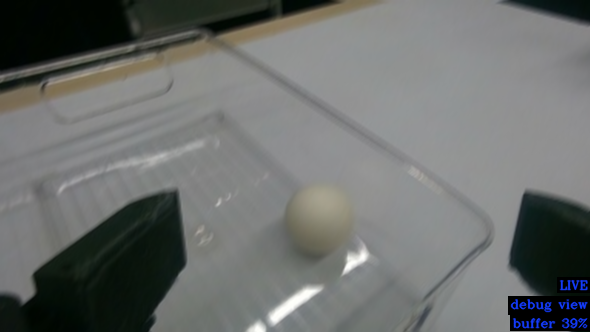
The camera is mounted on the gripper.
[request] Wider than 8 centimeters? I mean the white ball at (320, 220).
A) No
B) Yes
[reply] A
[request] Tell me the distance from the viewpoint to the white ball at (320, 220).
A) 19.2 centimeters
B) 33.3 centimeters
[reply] A
